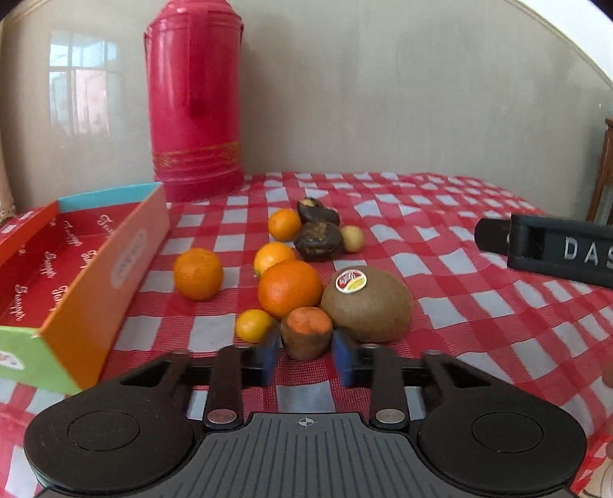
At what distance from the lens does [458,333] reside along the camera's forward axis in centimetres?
17.3

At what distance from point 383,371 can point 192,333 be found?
5.23 inches

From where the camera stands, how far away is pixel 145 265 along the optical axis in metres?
0.223

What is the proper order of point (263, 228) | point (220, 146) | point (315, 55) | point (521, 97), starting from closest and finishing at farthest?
1. point (263, 228)
2. point (220, 146)
3. point (315, 55)
4. point (521, 97)

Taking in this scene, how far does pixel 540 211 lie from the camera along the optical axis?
1.403 feet

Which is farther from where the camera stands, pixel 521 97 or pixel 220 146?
pixel 521 97

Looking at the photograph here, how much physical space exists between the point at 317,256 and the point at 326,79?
38.7 cm

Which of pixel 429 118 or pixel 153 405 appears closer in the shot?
pixel 153 405

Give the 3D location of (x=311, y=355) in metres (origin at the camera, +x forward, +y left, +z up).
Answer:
(0.152, -0.003, -0.050)

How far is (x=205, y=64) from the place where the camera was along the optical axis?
27.0 centimetres

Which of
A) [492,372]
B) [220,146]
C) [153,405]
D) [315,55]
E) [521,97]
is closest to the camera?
[153,405]

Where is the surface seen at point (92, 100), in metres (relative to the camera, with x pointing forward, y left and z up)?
(0.372, 0.422, 0.321)

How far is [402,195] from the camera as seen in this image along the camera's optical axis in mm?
411

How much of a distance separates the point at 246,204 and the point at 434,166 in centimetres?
42.6

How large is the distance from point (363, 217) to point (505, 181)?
1.785ft

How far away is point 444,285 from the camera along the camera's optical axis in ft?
0.728

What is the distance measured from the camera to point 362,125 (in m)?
0.496

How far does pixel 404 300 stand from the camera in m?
0.159

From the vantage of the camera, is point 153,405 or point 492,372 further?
point 492,372

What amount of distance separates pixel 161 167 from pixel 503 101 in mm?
737

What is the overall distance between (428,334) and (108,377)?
0.675ft

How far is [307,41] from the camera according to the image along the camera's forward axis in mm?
399

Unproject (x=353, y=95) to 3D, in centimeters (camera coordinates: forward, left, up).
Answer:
(46.4, -8.6, 31.5)
